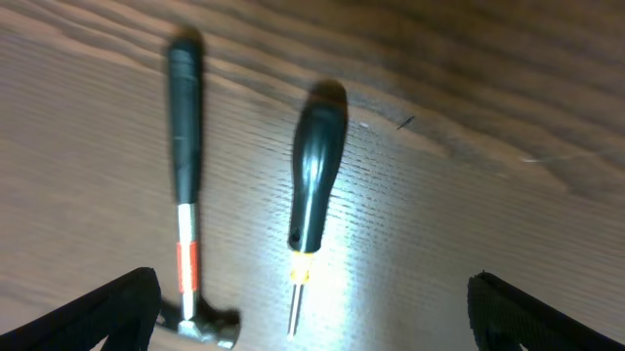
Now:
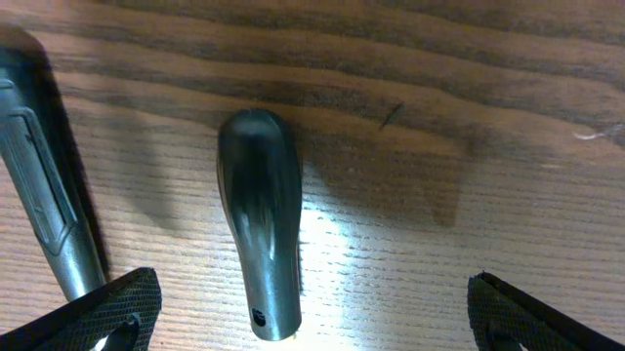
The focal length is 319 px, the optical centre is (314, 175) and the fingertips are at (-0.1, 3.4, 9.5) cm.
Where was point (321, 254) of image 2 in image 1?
[342, 206]
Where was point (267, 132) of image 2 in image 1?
[331, 117]
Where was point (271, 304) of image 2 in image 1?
[306, 225]
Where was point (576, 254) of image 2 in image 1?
[511, 241]
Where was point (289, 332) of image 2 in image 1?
[311, 250]
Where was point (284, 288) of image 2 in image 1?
[317, 217]
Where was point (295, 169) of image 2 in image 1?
[341, 143]
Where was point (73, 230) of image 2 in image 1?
[192, 157]
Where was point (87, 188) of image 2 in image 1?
[203, 132]
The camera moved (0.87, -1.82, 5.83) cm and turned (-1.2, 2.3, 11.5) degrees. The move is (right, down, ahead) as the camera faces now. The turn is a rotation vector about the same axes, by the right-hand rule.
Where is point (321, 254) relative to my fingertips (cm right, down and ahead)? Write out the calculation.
Match in image 1: (342, 206)
Lens distortion: small
Without the rotation = (342, 206) rotated by (1.2, -2.3, -11.5) degrees = (334, 194)
Parallax in y = 194 - 254 = -60 px
Pixels from centre = 194 - 175 = 19 px
Depth = (focal length · move down - pixels from centre · move ahead) / parallax = (319 · (-1.82) - 19 · 5.83) / (-60) = (-580.58 - 110.77) / (-60) = -691.35 / (-60) = 11.5 cm
Right of the camera = (x - centre x) · depth / focal length = (321 - 314) · 11.5 / 319 = 0.3 cm
Down from the camera = (y - centre y) · depth / focal length = (254 - 175) · 11.5 / 319 = 2.8 cm
From the fingertips = (right, down, depth) - fingertips = (0.3, 2.8, 11.5) - (-0.1, 3.4, 9.5) = (0.4, -0.6, 2.0) cm
Between the fingers? no
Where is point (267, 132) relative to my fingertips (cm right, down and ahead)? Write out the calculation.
Match in image 1: (331, 117)
Lens distortion: small
Without the rotation = (331, 117) rotated by (1.2, -2.3, -11.5) degrees = (306, 109)
Parallax in x = 306 - 267 = 39 px
Pixels from centre = 306 - 314 = -8 px
Depth = (focal length · move right - pixels from centre · move ahead) / parallax = (319 · 0.87 - (-8) · 5.83) / 39 = (277.53 - (-46.64)) / 39 = 324.17 / 39 = 8.3 cm
Right of the camera = (x - centre x) · depth / focal length = (267 - 314) · 8.3 / 319 = -1.2 cm
Down from the camera = (y - centre y) · depth / focal length = (132 - 175) · 8.3 / 319 = -1.1 cm
From the fingertips = (right, down, depth) - fingertips = (-1.2, -1.1, 8.3) - (-0.1, 3.4, 9.5) = (-1.1, -4.5, -1.2) cm
Between the fingers? no
